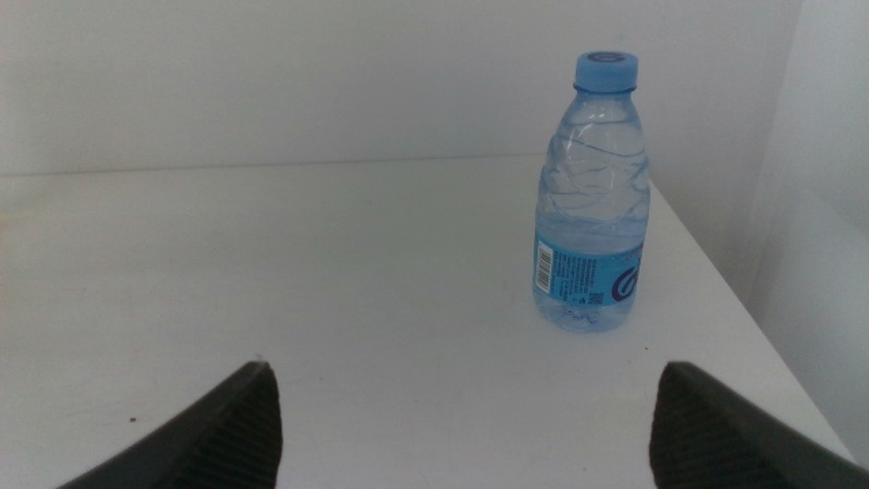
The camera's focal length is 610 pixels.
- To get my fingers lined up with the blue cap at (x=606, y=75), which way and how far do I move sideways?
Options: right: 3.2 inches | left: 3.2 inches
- right: 3.2 inches
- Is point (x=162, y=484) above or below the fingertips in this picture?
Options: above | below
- below
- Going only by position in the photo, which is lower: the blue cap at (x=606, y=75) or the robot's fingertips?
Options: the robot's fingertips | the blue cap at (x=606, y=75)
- the robot's fingertips
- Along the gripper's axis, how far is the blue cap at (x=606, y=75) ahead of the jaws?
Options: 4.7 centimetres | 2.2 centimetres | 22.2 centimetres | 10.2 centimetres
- 22.2 centimetres
